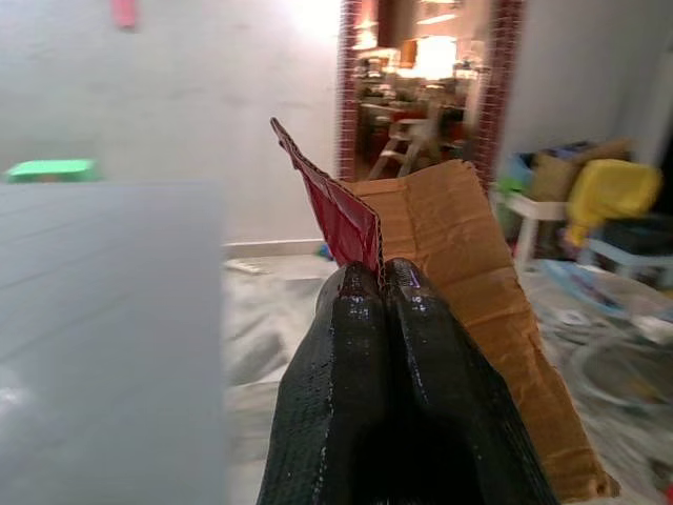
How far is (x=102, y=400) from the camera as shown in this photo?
272 mm

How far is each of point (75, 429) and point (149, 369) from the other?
0.201 ft

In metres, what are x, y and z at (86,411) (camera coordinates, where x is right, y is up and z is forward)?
(-0.152, -0.102, 0.263)

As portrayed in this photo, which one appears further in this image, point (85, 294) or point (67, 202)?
point (67, 202)

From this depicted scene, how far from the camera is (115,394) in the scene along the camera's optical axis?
0.279m

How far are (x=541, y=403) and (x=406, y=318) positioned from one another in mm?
58

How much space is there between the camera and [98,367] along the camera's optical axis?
11.90 inches

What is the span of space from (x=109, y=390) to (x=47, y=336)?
0.098 meters

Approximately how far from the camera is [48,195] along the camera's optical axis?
85.2 cm

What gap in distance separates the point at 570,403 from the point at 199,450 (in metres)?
0.205

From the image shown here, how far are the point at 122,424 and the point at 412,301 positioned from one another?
24.8cm

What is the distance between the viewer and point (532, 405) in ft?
0.345

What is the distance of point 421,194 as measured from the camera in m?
0.152

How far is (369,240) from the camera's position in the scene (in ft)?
0.416

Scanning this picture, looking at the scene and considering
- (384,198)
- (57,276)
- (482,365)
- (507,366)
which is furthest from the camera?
(57,276)

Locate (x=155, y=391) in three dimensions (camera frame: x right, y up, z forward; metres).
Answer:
(-0.118, -0.096, 0.282)

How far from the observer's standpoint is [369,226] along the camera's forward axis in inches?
4.98

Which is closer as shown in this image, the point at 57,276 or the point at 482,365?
the point at 482,365

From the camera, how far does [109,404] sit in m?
0.270

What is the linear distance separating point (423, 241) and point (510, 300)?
0.119 ft

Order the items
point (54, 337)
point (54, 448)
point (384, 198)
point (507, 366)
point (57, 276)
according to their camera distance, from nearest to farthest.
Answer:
1. point (507, 366)
2. point (384, 198)
3. point (54, 448)
4. point (54, 337)
5. point (57, 276)

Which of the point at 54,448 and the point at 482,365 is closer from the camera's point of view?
the point at 482,365

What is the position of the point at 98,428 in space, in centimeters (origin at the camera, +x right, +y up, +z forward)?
(-13.9, -10.7, 25.1)
